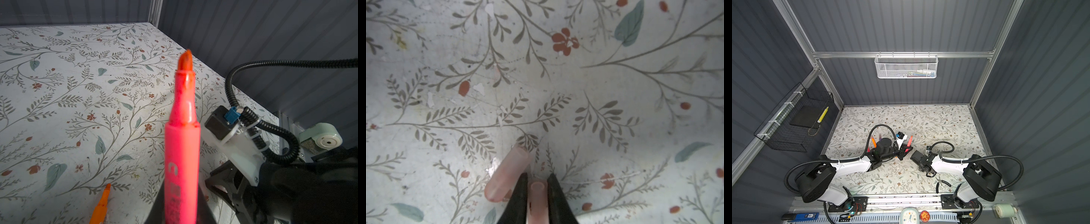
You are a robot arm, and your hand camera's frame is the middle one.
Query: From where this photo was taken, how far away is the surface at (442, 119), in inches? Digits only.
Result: 3.6
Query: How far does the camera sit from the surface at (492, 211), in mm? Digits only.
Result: 98
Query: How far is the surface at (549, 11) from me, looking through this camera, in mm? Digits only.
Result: 90
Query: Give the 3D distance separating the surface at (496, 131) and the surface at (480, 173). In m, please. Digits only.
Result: 0.033
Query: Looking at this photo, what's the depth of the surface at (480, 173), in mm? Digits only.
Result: 96
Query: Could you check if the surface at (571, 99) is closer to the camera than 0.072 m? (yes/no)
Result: No
